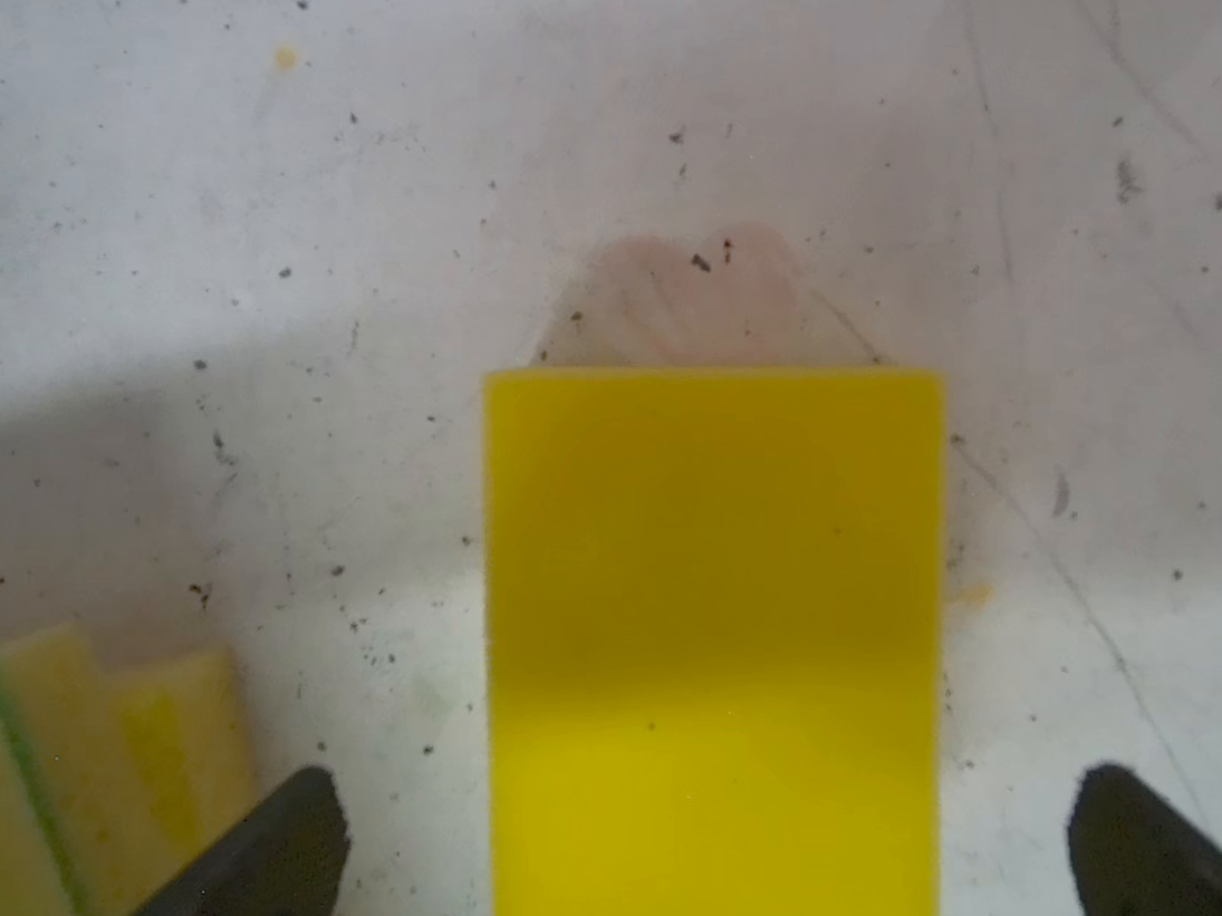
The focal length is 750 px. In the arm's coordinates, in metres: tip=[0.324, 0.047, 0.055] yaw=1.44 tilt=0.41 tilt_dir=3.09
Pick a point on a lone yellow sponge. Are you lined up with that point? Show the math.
Lone yellow sponge: pixel (713, 657)
Spot straight below the gripper: (719, 719)
Offset right in the picture ≈ 0.000 m
Offset up in the picture ≈ 0.009 m
Picture right, in the arm's axes = (cos(yaw), sin(yaw)) = (cos(1.44), sin(1.44)) = (0.130, 0.991)
Picture up, in the arm's axes = (-sin(yaw), cos(yaw)) = (-0.991, 0.130)
Move = offset right * picture right + offset up * picture up = 0.000 * (0.130, 0.991) + 0.009 * (-0.991, 0.130) = (-0.009, 0.001) m
Target = tip + move = (0.324, 0.047) + (-0.009, 0.001) = (0.315, 0.048) m
Length of the move = sqrt((-0.009)^2 + 0.001^2) = 0.009 m
Lined up (within 0.02 m)? 0.009 < 0.02, so yes
